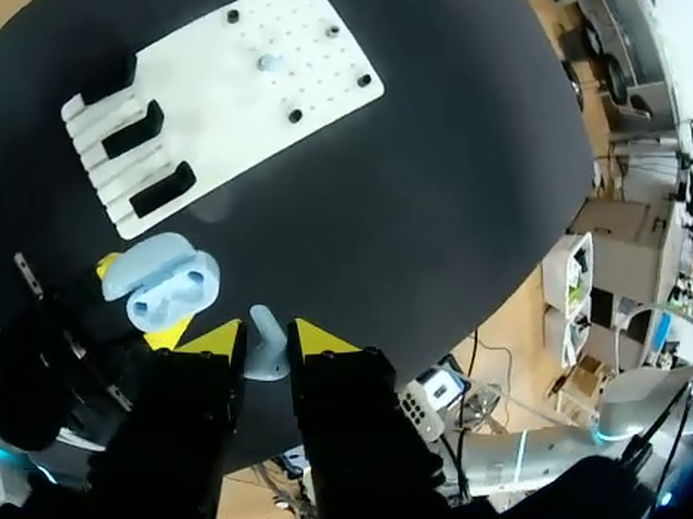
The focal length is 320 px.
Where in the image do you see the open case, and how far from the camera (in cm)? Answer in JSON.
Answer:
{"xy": [161, 278], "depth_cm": 12.2}

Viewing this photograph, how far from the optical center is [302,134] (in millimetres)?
271

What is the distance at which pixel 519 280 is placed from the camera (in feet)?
1.373

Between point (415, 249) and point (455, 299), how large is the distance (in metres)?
0.096

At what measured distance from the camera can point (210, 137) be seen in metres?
0.244

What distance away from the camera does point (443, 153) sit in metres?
0.328

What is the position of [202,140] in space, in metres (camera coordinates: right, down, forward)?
(-0.125, -0.104, 0.242)

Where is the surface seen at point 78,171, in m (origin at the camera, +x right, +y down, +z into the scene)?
(-0.254, -0.077, 0.212)

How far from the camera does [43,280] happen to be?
22.0cm

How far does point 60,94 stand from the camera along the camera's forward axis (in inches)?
7.15

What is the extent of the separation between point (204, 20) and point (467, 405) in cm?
177.7

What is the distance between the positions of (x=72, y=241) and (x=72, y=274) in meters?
0.036

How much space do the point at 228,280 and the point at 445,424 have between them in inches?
18.14

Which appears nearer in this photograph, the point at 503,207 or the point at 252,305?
the point at 252,305

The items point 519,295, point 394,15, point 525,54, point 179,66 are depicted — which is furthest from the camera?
point 519,295

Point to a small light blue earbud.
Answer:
(263, 348)

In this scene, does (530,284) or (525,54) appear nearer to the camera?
(525,54)

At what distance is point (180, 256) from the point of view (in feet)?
0.398

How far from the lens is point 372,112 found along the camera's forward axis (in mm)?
291
